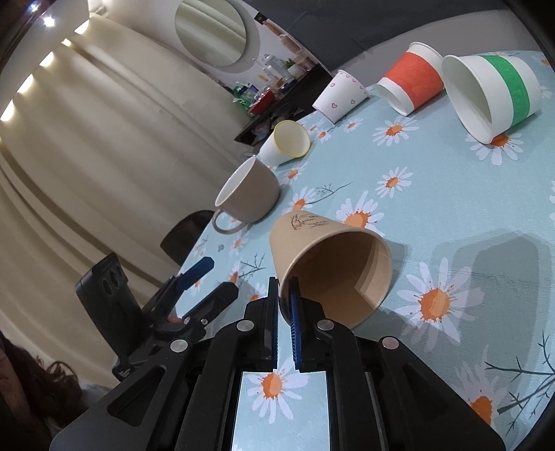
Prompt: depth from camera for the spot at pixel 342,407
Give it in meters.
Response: 0.039

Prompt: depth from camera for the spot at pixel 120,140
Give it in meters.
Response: 0.954

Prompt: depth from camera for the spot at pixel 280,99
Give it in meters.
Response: 0.790

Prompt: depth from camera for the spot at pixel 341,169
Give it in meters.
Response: 0.248

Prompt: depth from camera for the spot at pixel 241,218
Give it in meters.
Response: 0.329

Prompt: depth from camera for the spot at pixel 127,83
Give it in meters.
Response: 0.871

